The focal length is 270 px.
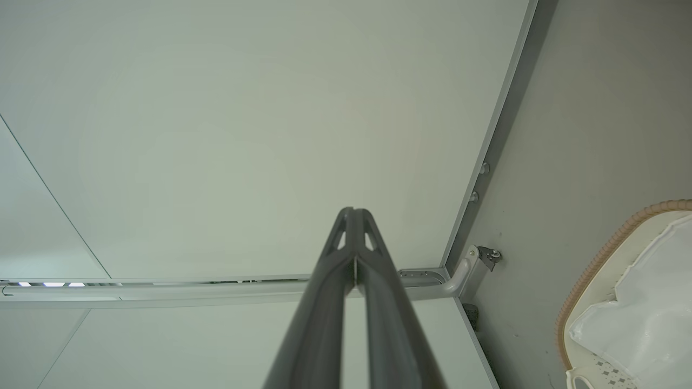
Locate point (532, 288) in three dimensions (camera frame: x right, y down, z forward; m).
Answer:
(0.416, 0.214, 0.580)

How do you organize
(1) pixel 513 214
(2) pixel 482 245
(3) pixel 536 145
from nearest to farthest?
(3) pixel 536 145
(1) pixel 513 214
(2) pixel 482 245

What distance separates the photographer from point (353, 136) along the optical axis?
2.032 feet

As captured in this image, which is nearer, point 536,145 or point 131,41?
point 131,41

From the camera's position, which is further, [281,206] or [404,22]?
[281,206]

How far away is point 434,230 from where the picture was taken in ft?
2.627

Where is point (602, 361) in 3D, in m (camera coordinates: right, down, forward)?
(0.344, 0.226, 0.333)

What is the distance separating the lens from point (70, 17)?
44.8 cm

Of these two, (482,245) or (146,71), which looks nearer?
(146,71)

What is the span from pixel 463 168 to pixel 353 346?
534 mm

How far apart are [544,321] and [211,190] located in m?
0.819

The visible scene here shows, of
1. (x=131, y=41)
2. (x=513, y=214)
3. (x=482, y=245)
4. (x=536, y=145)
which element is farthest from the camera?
(x=482, y=245)

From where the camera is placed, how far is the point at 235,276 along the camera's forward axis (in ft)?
2.764

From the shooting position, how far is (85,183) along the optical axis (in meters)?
0.622

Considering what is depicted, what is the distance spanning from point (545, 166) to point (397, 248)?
0.450 meters

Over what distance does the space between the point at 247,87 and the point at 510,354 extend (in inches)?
34.82

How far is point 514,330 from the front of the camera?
0.631m

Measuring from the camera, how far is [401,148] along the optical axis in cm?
64.3

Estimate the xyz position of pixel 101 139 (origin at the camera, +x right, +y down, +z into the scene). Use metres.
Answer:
(-0.549, -0.121, 0.571)

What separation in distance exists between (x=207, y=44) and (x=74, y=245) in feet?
2.287

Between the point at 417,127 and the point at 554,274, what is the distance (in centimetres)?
41.8

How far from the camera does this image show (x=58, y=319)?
0.660 metres

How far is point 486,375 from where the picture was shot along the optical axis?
61.3cm
